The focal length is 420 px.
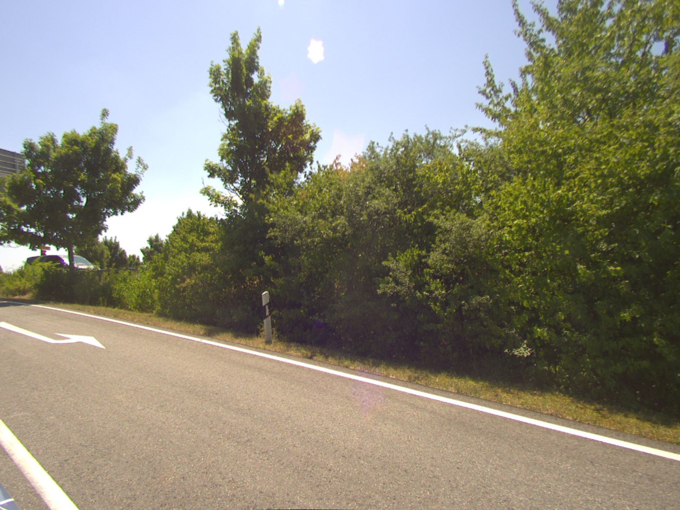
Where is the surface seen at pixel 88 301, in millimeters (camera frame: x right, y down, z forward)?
(-9581, 1711, 15480)

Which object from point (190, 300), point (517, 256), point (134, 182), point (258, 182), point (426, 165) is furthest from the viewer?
point (134, 182)

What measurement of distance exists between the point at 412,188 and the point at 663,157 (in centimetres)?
399

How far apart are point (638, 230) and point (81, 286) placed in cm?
1778

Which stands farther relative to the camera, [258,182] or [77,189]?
[77,189]

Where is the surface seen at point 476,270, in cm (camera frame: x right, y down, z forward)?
(203, 23, 654)

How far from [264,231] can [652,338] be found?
832cm

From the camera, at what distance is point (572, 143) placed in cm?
696

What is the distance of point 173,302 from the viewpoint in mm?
12060

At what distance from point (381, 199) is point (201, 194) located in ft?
22.9

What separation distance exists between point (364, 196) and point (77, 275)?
47.4 feet

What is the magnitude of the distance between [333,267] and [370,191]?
1546 millimetres

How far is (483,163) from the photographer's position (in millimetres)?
9233

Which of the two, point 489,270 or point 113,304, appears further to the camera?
point 113,304

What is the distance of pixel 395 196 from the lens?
787 cm

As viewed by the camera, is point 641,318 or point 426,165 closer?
point 641,318

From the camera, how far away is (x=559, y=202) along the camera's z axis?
560 cm

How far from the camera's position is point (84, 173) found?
57.4 ft

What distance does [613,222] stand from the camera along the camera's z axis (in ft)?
18.2

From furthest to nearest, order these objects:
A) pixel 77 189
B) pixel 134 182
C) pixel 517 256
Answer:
pixel 134 182 → pixel 77 189 → pixel 517 256

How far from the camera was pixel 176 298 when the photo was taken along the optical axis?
1310 cm

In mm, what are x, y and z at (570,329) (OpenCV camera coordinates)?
(2762, 873, 5337)

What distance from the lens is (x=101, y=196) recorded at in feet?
55.2
